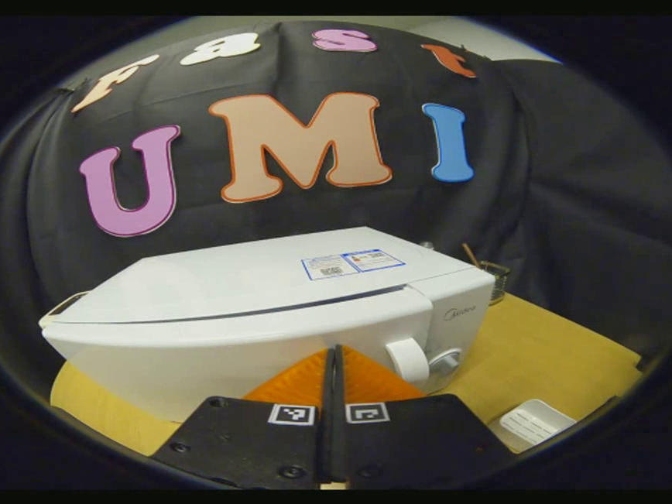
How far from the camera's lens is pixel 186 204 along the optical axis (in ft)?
1.41

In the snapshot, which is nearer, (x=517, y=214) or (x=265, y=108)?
(x=265, y=108)

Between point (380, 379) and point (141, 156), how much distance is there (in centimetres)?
58.4

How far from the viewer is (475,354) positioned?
0.34 meters

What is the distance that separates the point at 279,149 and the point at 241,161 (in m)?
0.08

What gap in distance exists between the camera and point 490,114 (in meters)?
0.54

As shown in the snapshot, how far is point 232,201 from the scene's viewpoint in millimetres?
460

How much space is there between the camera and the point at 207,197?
44.1 centimetres

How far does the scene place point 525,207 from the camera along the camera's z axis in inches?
27.32

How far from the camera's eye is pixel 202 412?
2.37 inches

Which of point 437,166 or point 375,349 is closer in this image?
point 375,349

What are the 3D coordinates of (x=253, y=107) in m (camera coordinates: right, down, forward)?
(-0.165, -0.339, 0.405)

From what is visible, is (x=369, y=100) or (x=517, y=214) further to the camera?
(x=517, y=214)

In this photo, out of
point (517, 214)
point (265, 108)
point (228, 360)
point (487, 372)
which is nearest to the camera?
point (228, 360)

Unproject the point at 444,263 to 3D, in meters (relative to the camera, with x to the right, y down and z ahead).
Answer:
(0.105, 0.012, 0.223)

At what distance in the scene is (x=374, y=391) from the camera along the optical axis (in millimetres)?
92

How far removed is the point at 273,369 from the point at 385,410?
0.09 meters

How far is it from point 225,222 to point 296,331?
40.9 centimetres

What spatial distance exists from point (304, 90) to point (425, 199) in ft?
1.36

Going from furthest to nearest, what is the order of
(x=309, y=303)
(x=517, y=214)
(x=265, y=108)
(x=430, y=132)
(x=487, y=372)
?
(x=517, y=214)
(x=430, y=132)
(x=265, y=108)
(x=487, y=372)
(x=309, y=303)

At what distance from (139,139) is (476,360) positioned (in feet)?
2.65

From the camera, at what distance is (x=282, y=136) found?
446mm

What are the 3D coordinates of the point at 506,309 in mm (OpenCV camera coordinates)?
(409, 151, 473)
